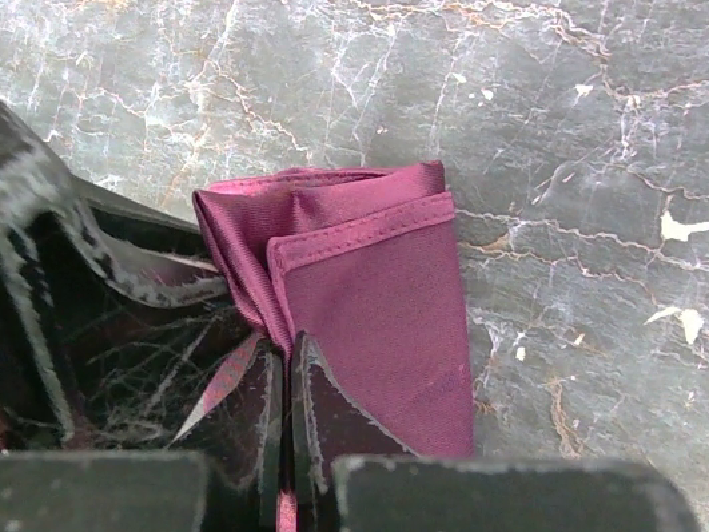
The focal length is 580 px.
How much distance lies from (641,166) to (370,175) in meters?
0.074

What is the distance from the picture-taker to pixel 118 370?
0.372 ft

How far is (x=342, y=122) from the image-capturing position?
0.199m

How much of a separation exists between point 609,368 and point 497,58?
96mm

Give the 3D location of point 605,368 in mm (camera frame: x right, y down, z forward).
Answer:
(67, 28, 162)

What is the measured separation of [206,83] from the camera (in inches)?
8.81

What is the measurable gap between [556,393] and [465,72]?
0.326 ft

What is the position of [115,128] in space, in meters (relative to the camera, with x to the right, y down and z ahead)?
(-0.103, -0.059, 0.241)

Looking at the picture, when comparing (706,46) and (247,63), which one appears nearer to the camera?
(706,46)

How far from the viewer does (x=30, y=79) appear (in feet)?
0.875

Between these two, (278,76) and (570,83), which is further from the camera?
(278,76)

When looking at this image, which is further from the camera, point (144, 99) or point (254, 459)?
point (144, 99)

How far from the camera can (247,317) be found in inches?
5.56

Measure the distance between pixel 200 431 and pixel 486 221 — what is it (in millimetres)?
118

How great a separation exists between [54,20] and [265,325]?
0.215 metres

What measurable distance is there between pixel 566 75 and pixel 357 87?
0.214ft

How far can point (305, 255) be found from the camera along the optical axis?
15.2 centimetres

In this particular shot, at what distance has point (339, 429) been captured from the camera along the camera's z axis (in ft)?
0.285

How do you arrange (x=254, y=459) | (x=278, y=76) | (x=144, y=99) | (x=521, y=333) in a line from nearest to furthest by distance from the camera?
1. (x=254, y=459)
2. (x=521, y=333)
3. (x=278, y=76)
4. (x=144, y=99)

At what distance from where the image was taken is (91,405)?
0.112 m

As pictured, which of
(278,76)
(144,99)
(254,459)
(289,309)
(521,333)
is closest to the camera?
(254,459)

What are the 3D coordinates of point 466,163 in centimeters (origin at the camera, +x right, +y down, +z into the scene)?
(3.4, -3.1, 18.2)

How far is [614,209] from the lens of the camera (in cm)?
16.5
